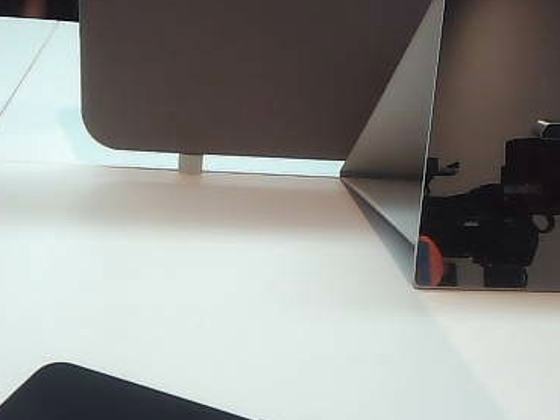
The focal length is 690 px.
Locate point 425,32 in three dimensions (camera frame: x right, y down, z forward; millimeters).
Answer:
(101, -124, 497)

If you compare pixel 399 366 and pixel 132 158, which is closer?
pixel 399 366

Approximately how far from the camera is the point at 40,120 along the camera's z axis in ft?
2.439

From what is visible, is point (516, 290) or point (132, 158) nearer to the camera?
point (516, 290)

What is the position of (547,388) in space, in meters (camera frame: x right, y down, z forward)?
(0.156, 0.105, 0.410)

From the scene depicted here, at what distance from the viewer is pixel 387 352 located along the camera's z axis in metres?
0.423

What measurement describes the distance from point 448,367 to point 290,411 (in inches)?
4.36

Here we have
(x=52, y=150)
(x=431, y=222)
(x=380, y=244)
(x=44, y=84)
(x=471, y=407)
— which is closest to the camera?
(x=471, y=407)

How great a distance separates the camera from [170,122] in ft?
2.054

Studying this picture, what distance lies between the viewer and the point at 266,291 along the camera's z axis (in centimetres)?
47.3

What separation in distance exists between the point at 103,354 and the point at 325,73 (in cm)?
34.9

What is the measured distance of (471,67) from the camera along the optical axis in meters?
0.484

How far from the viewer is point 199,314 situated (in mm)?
437

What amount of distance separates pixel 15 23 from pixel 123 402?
3.381 ft

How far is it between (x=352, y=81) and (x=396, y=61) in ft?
0.139

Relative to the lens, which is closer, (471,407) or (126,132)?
(471,407)

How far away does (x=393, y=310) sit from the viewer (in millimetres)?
470

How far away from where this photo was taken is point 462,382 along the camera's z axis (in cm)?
40.4

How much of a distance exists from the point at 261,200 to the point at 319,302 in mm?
169

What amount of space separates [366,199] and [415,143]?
9.8cm

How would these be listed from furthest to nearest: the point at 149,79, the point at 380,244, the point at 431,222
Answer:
the point at 149,79 → the point at 380,244 → the point at 431,222

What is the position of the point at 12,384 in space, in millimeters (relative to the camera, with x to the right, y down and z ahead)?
(-141, 92, 354)

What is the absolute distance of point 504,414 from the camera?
38.3 cm
